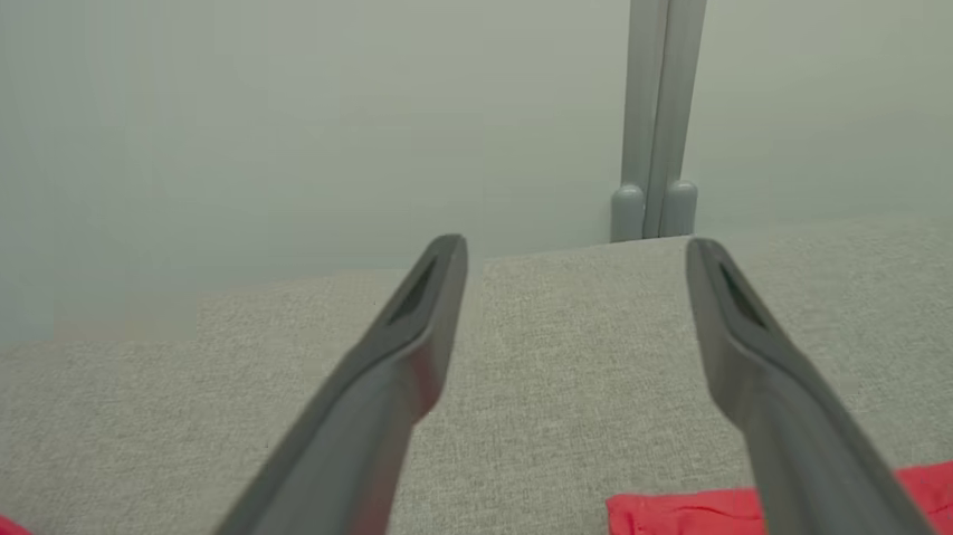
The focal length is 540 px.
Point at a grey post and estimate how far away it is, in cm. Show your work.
Location: (667, 40)
Opposite edges: (627, 38), (700, 43)
Size in pixels = sqrt((700 - 627)^2 + (43 - 38)^2) = 73 px
Physical size ≈ 7.8 cm
Depth = focal length * physical size / size in pixels = 540 * 7.8 / 73 = 57.7 cm
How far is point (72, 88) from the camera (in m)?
0.513
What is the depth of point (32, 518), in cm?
22.6
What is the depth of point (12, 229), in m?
0.590
